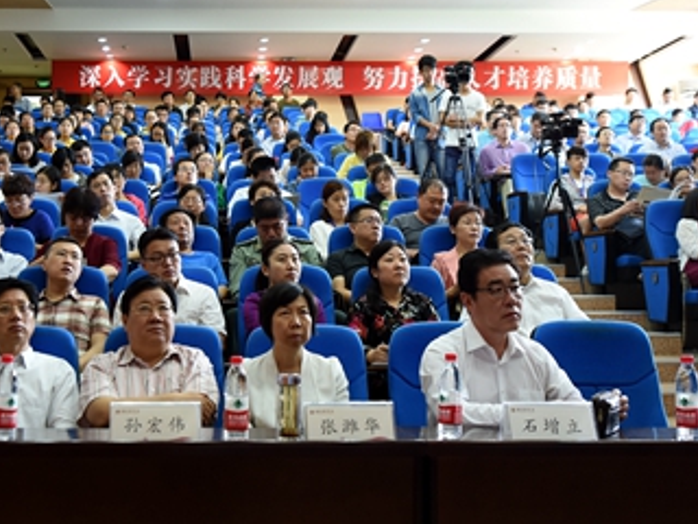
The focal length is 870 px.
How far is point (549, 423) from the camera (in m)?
2.05
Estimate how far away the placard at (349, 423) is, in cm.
229.6
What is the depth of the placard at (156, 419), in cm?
229.6
